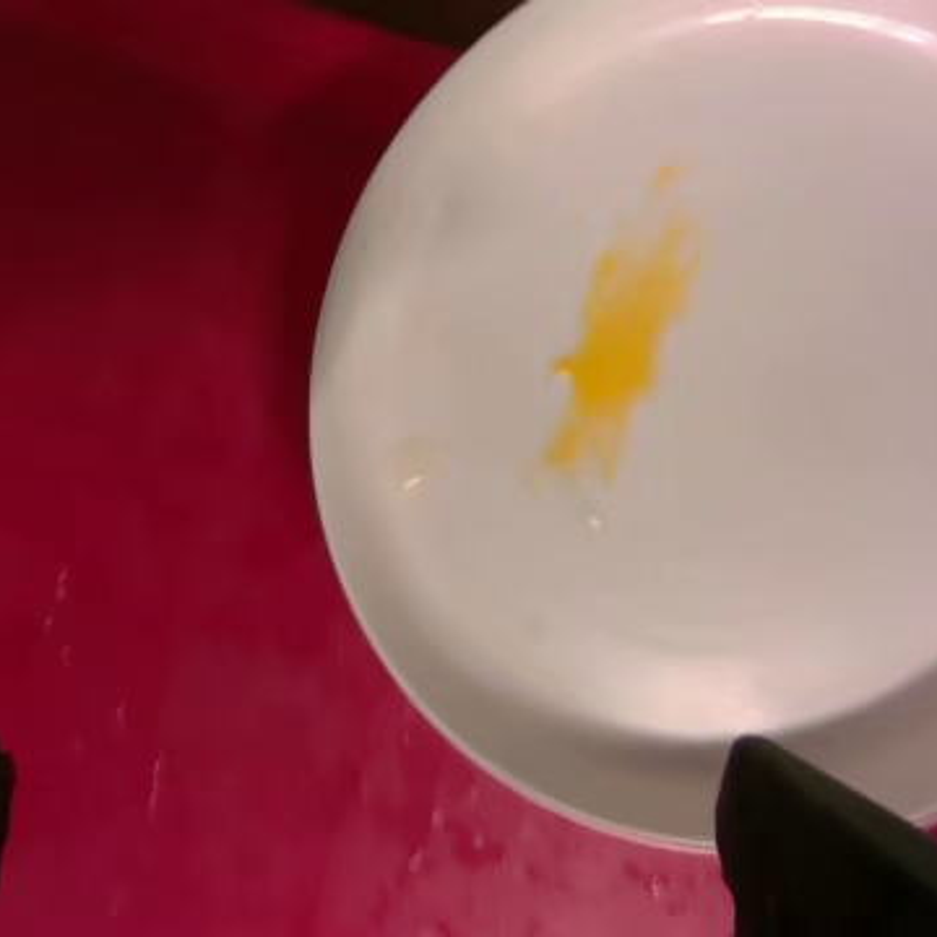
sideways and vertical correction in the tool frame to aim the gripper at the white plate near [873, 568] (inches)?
Move the gripper 4.6 in to the right and 1.2 in down.
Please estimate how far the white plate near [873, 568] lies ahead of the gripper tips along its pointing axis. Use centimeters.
Looks like 9.3 cm.
